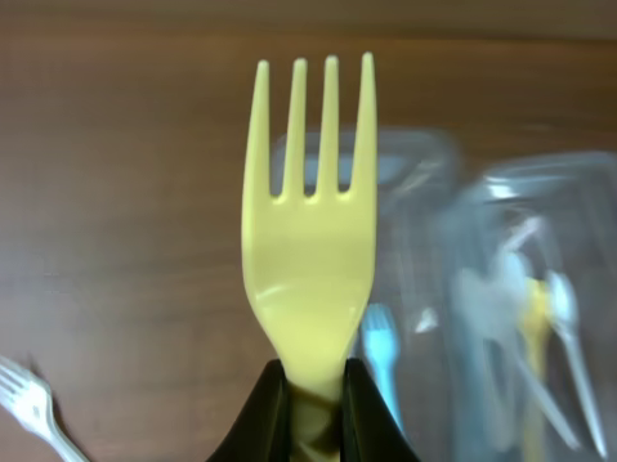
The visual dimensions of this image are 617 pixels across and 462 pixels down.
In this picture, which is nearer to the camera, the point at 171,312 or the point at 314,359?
the point at 314,359

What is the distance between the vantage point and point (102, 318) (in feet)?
1.099

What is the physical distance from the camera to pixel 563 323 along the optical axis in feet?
1.261

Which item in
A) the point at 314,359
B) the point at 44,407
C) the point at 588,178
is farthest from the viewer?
the point at 588,178

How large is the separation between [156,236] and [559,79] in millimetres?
439

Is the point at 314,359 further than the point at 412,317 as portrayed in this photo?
No

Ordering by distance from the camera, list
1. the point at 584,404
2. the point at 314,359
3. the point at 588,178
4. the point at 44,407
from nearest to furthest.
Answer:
the point at 314,359, the point at 44,407, the point at 584,404, the point at 588,178

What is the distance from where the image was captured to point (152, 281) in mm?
345

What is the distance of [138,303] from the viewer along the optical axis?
341 mm

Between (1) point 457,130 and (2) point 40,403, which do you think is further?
(1) point 457,130

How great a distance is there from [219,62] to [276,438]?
1.260ft

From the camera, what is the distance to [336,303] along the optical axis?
98mm

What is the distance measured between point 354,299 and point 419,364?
0.292 meters

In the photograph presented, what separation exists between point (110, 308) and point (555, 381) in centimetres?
39.3

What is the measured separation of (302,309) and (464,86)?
39.7 centimetres

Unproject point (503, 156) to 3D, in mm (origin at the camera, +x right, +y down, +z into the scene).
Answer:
(194, -74, 410)

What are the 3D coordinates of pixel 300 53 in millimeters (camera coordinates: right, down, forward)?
(-7, -171, 403)

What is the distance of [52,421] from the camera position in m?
0.316

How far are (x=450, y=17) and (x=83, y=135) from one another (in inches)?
14.83

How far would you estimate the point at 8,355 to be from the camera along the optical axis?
32.1 centimetres

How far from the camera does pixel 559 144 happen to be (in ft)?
1.385

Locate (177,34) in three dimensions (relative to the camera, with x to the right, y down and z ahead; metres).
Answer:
(-0.122, -0.183, 0.390)

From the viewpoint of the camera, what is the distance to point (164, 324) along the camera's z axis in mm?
340
